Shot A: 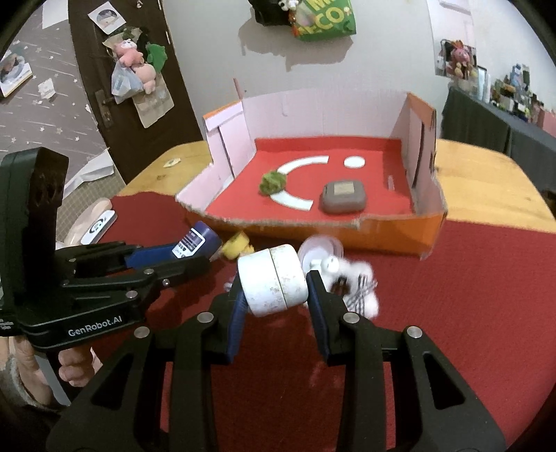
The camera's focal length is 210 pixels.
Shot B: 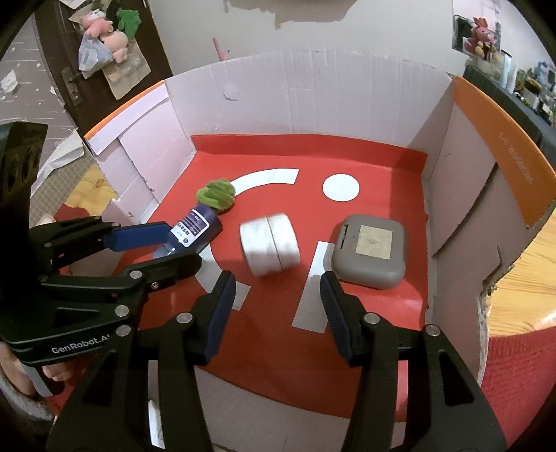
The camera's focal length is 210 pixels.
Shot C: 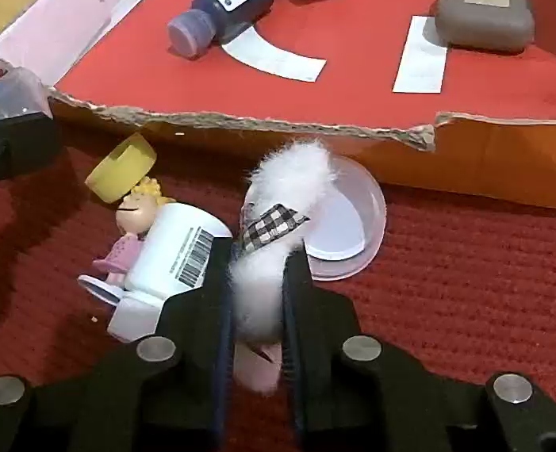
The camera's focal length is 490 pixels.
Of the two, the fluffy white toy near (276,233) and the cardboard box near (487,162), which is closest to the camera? The fluffy white toy is the nearer one.
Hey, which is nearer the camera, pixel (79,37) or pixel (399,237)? Should be pixel (399,237).
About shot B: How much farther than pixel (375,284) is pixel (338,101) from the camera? Just about 3.7 cm.
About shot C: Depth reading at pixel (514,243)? It's roughly 15.7 cm from the lens.
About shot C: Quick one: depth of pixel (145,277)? About 14.7 cm.
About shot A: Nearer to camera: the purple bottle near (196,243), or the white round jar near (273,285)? The white round jar is closer to the camera.
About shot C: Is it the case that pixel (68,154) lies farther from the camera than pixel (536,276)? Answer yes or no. Yes.
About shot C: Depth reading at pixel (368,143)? Depth: 13.3 cm.
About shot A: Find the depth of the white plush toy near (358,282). It's roughly 15.2 cm from the lens.
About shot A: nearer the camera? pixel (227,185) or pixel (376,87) Pixel (227,185) is nearer.
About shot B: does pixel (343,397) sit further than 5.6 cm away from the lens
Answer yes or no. Yes.
